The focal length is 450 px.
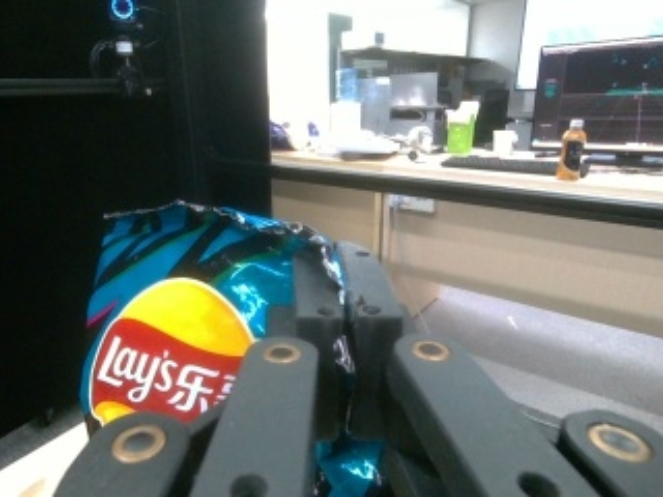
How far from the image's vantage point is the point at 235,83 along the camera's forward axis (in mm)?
1292

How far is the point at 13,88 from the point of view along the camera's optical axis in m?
1.008

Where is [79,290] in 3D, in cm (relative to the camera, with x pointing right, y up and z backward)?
(-74.9, -12.7, -126.9)

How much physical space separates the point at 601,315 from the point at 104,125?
1.549m

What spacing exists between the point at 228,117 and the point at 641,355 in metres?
1.779

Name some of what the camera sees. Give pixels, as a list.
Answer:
- logo (162, 363)

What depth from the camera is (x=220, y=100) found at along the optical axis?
132.7 cm

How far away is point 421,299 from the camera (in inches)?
82.36

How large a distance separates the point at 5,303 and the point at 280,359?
4.448 ft

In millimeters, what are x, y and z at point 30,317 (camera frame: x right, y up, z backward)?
(-838, -193, -1170)

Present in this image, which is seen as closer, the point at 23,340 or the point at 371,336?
the point at 371,336

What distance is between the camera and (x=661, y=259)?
126.9 cm

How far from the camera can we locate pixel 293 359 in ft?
0.230

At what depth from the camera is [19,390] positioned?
1196 mm

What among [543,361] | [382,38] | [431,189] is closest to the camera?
[431,189]

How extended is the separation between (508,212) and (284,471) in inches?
59.59

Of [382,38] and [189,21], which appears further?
[382,38]

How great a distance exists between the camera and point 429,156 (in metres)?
1.749
